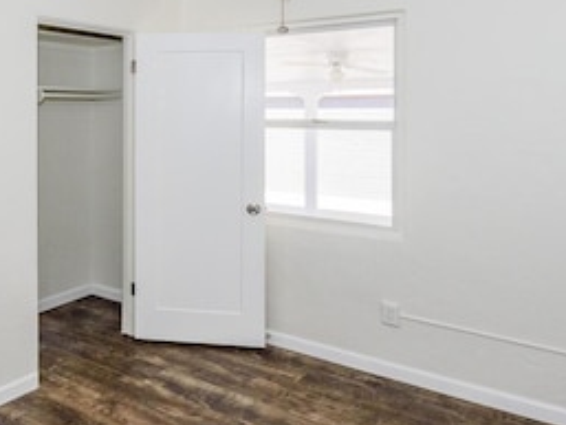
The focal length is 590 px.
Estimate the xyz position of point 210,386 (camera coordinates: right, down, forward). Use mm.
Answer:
(-422, 914, 3341)

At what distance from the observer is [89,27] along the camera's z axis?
10.3 ft

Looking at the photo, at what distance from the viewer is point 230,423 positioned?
2.99 m

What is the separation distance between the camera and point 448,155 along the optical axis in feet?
10.8

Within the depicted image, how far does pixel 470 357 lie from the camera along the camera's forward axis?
3.43 meters

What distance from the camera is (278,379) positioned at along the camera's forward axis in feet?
11.4

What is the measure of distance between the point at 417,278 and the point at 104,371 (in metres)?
1.81

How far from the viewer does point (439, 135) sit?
3309mm

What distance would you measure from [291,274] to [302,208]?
0.42 metres

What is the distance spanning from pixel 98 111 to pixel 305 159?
1.73 meters

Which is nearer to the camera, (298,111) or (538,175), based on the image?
(538,175)

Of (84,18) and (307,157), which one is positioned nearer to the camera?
(84,18)

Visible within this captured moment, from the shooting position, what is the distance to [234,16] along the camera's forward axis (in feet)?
12.2

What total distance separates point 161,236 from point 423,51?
6.15ft

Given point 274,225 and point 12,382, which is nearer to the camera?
point 12,382

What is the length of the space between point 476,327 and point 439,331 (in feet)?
0.62

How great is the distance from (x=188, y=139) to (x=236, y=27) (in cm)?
82

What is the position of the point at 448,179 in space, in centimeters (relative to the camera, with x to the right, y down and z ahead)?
(83, -20, 332)

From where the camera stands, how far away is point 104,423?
286 centimetres

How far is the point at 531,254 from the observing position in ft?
10.5

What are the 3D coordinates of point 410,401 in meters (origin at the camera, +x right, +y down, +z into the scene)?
(0.60, 0.93, 3.38)
